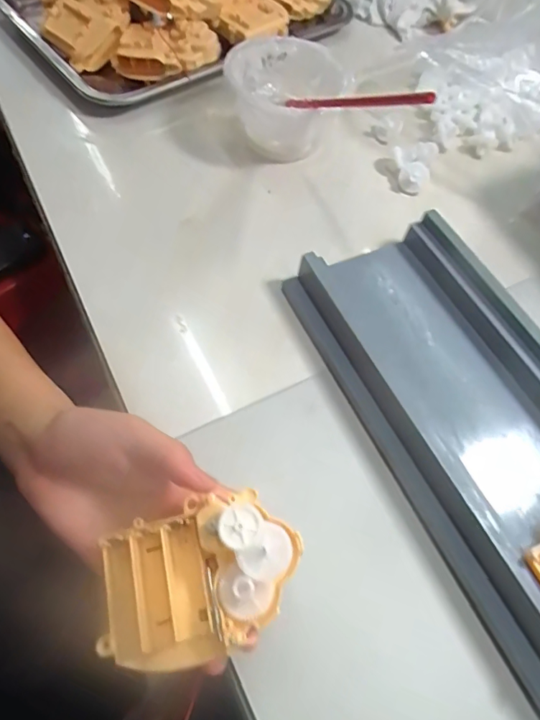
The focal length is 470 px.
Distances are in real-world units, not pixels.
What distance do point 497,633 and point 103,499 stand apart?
23.2 centimetres

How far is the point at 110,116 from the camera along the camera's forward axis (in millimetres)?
458

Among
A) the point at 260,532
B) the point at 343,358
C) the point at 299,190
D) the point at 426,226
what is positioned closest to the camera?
the point at 260,532

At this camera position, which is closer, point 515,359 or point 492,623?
point 492,623

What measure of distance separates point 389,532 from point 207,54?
0.472 meters

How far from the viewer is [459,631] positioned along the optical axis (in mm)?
274

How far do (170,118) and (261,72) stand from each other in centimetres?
9.8

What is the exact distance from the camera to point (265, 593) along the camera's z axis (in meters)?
0.234

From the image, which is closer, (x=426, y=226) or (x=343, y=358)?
(x=343, y=358)

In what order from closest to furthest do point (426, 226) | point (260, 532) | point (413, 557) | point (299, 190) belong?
point (260, 532) → point (413, 557) → point (426, 226) → point (299, 190)

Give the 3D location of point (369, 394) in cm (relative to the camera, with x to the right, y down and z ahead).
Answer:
(6.8, 2.4, 32.2)

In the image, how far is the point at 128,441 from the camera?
0.816 feet

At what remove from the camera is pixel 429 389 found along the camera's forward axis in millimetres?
404

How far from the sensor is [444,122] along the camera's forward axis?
47.8 cm

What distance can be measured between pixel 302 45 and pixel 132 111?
0.172m

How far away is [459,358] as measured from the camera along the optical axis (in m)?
0.375

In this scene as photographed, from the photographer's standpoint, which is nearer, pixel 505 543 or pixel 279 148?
pixel 505 543

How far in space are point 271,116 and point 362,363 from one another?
0.750 ft

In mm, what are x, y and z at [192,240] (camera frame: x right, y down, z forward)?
(-67, -102, 405)

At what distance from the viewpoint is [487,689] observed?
26.3 cm

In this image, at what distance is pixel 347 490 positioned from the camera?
1.024ft

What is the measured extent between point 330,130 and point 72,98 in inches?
10.11

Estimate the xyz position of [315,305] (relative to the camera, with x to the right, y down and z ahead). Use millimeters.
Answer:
(34, -41, 353)
